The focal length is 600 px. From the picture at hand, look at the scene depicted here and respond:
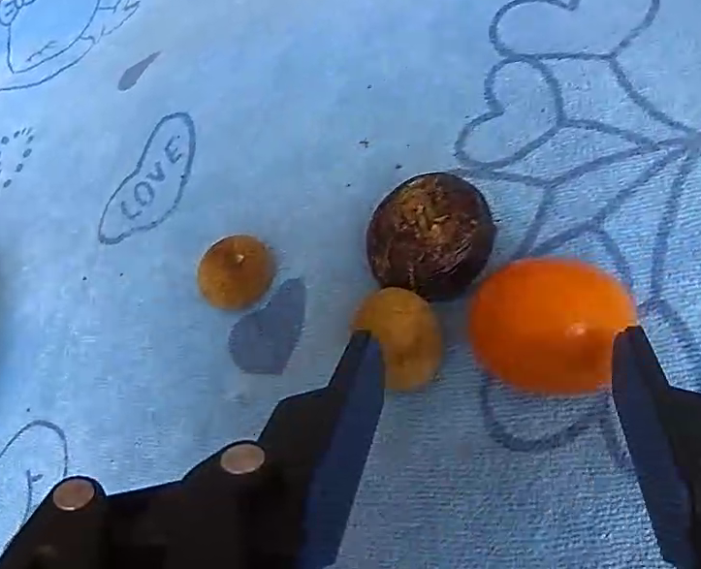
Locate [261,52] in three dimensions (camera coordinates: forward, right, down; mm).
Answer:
(307, -53, -123)

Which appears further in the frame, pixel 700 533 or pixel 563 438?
pixel 563 438

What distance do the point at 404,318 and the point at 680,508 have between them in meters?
0.10

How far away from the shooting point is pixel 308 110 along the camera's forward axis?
26.1cm

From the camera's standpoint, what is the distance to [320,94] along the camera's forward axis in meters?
0.26

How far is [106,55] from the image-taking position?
1.376 ft

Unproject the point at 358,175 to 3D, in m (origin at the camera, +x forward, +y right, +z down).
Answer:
(0.226, 0.003, -0.041)

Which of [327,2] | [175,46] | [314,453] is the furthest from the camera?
[175,46]

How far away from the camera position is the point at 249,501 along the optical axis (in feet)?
0.26

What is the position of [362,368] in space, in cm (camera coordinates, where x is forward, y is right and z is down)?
(11.2, 0.2, 1.6)

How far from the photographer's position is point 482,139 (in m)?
0.21

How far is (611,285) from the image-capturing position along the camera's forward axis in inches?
5.14

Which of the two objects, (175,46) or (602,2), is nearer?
(602,2)

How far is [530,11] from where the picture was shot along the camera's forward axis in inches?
9.02

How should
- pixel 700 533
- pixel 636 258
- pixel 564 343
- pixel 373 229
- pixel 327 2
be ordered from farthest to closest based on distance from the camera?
pixel 327 2 → pixel 373 229 → pixel 636 258 → pixel 564 343 → pixel 700 533

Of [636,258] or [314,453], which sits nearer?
[314,453]

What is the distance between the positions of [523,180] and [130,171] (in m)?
0.21

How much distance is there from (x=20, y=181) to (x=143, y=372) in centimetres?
22.7

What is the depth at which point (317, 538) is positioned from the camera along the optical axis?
79 mm

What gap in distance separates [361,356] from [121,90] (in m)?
0.33

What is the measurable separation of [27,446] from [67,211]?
0.14 m

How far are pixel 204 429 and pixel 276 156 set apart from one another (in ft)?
0.40

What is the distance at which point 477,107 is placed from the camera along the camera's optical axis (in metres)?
0.22
